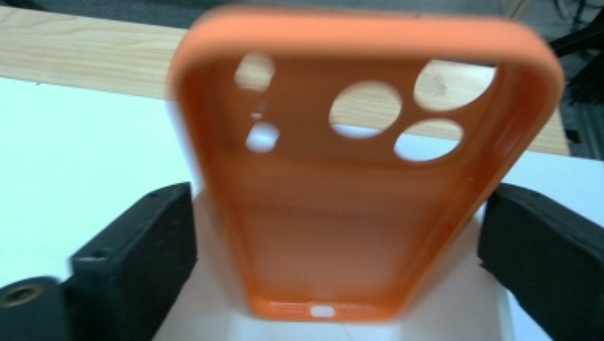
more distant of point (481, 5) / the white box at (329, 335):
Point (481, 5).
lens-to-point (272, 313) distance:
7 inches.
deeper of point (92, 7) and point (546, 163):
Point (92, 7).
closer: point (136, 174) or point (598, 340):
Point (598, 340).
